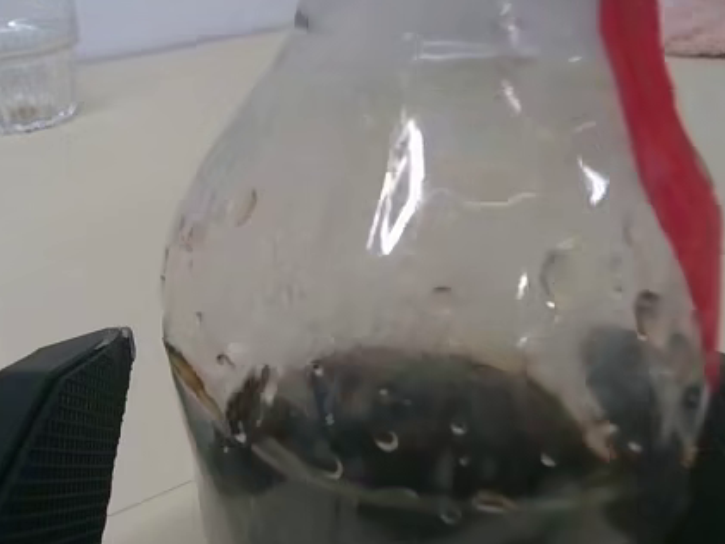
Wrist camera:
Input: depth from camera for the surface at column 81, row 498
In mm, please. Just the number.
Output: 76
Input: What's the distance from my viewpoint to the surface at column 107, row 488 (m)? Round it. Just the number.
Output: 0.09
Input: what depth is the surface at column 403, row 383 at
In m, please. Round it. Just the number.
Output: 0.07
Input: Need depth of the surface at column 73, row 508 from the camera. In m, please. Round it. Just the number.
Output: 0.07
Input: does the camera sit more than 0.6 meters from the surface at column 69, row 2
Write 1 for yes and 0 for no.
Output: 0
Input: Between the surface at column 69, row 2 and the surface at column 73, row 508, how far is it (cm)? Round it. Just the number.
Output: 40
